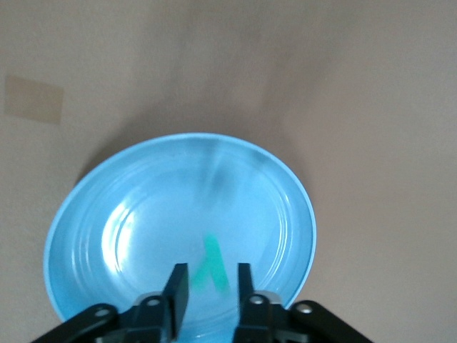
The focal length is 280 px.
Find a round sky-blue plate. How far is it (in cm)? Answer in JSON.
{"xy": [128, 214], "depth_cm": 20.0}
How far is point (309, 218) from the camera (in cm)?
22.1
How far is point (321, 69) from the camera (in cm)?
20.9
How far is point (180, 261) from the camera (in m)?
0.22
